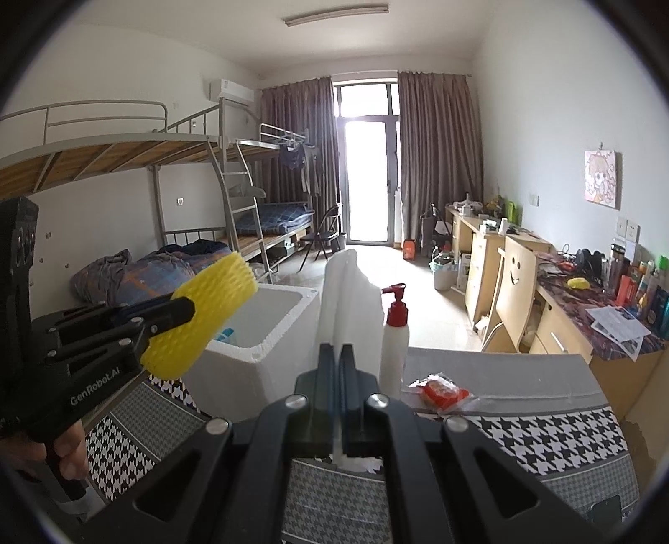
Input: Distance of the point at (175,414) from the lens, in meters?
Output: 0.324 meters
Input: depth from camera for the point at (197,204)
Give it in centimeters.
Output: 264.7 centimeters
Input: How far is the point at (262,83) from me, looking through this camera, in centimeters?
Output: 311.5 centimeters
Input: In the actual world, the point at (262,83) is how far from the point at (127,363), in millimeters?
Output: 4621 millimeters
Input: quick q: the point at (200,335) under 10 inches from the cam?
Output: Yes
